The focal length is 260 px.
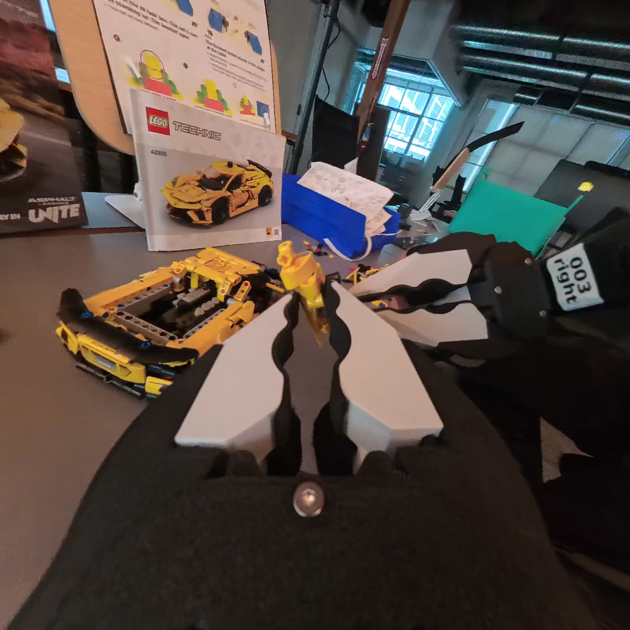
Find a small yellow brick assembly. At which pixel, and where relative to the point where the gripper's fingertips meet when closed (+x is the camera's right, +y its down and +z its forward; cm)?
[303, 279], offset (-0.6, -0.3, -2.1)

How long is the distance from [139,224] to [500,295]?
515 mm

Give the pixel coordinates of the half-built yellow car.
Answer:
[153, 317]

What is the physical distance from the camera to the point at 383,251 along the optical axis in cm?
73.3

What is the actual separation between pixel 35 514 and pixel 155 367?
9.2cm

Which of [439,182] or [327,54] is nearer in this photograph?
[439,182]

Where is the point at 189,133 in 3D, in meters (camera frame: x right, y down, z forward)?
(-0.172, -0.250, 0.363)

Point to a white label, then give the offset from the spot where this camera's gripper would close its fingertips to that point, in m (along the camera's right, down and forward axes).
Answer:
(572, 283), offset (0.171, -0.007, 0.022)

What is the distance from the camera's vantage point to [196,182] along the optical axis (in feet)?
1.298

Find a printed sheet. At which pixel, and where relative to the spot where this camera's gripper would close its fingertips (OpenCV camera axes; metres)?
(191, 51), offset (-0.181, -0.372, 0.234)

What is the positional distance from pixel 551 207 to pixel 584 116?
6.174m

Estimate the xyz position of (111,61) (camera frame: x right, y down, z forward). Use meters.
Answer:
(-0.247, -0.307, 0.320)

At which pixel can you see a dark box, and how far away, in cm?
(37, 170), 31.9 cm

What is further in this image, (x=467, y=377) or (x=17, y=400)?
(x=467, y=377)

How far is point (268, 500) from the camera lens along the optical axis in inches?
1.94

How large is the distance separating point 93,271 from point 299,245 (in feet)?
1.212

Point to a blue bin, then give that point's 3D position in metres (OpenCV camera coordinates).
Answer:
(327,218), at (0.028, -0.223, 0.610)

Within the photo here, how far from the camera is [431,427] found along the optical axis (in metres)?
0.066

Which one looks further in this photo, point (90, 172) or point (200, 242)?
point (90, 172)

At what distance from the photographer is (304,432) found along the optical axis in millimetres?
228

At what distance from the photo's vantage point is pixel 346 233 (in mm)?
592

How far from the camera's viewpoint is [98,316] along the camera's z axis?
19.4cm

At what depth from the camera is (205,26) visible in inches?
15.61
